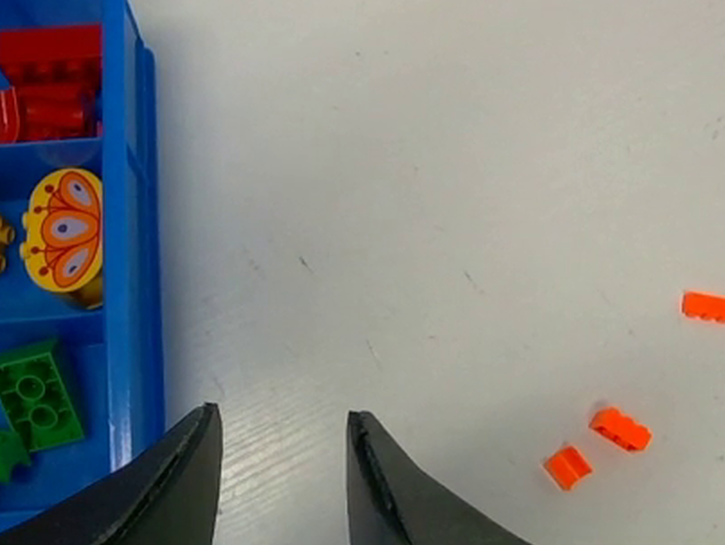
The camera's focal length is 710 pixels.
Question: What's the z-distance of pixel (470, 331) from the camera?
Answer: 0.37 m

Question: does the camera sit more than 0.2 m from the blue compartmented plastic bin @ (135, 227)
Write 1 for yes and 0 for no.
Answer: 1

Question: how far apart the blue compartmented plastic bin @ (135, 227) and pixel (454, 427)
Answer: 0.18 m

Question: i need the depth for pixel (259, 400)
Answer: 0.35 m

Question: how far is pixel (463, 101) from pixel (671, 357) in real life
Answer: 0.18 m

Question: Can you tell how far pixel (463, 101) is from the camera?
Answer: 0.41 m

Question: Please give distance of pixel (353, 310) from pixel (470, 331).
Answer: 0.06 m

